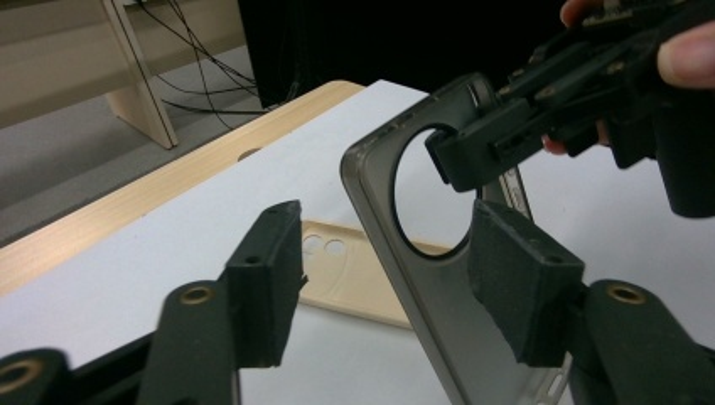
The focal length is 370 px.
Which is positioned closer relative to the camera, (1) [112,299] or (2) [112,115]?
(1) [112,299]

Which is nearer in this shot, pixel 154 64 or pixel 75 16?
pixel 75 16

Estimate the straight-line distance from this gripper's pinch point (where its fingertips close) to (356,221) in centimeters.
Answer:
24.1

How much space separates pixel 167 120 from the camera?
1.607 metres

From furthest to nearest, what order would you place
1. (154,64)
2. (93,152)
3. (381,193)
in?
(93,152) > (154,64) > (381,193)

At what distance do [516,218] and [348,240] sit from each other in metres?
0.255

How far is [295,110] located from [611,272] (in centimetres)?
44.9

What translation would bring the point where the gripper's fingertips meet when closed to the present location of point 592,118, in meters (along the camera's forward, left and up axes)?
(0.025, -0.080, 0.039)

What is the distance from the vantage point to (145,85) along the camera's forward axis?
147.2cm

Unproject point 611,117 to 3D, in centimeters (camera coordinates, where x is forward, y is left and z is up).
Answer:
(13.5, -9.5, 3.2)

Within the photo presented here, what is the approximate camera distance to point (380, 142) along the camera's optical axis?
0.124m

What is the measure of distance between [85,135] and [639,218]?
219.2 centimetres

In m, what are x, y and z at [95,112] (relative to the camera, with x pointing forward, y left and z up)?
(1.973, 1.423, 0.493)

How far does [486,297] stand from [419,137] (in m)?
0.384

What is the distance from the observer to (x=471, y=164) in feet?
0.476

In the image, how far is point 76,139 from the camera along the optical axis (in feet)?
5.825

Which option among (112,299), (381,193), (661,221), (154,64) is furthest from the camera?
(154,64)

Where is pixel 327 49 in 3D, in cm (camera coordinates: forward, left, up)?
(139.2, 11.1, 58.3)

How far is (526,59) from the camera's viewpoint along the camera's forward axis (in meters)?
0.961

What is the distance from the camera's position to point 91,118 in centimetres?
192.2

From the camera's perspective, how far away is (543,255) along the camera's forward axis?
7.1cm

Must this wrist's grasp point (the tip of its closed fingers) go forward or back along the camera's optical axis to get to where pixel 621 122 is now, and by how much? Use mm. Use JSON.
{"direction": "forward", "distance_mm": 20}

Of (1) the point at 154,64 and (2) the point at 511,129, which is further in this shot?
(1) the point at 154,64

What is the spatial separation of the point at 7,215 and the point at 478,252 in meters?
1.868

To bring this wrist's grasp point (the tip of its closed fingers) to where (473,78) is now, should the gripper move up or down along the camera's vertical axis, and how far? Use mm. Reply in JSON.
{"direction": "up", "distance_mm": 58}

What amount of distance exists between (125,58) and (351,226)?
4.847 feet

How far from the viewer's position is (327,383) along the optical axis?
242mm
